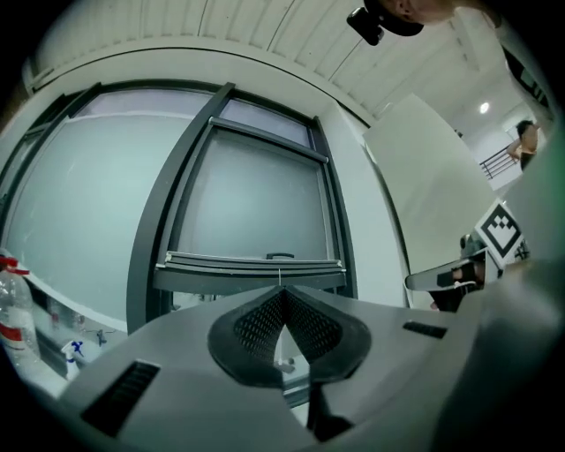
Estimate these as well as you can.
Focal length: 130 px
(1) Find the depth of the bar seen at (252, 263). (Use "skip" if it's out of view.)
Solution: 492 mm
(2) Can you tell how far the point at (198, 192) is from the camera?
Solution: 553 mm
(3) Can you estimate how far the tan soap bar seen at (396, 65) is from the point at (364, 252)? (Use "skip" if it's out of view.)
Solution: skip
